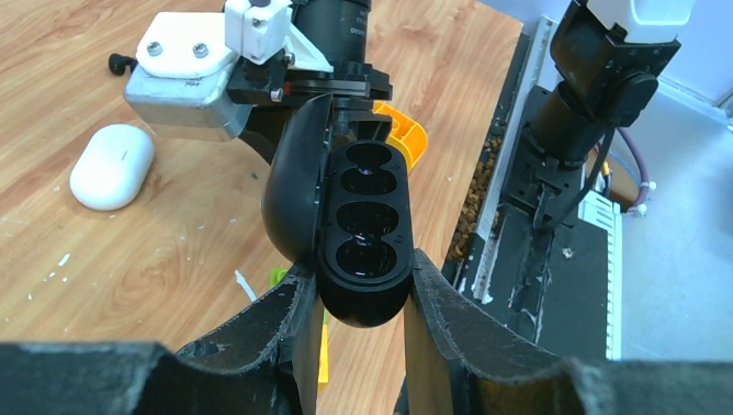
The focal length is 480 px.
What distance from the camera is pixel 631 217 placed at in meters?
0.45

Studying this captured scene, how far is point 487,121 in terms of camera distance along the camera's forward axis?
19.07 inches

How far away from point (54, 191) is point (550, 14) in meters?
0.66

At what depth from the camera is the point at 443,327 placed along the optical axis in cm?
8.7

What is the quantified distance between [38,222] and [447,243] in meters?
0.27

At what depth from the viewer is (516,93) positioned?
1.772ft

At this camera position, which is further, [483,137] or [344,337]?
[483,137]

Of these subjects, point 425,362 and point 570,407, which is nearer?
point 570,407

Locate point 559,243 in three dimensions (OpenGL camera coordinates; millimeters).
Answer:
(161, -30, -394)

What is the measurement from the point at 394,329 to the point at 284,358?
24.6 centimetres

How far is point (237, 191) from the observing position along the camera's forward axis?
34.1 cm

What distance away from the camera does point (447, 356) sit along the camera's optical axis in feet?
0.24

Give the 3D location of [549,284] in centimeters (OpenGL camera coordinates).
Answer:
(14.1, -6.0, -36.6)

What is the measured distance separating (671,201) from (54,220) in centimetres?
54.6

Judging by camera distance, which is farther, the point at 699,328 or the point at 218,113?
the point at 699,328

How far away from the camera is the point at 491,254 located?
0.38 metres

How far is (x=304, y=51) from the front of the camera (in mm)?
218

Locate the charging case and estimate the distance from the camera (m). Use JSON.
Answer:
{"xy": [365, 214], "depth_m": 0.127}
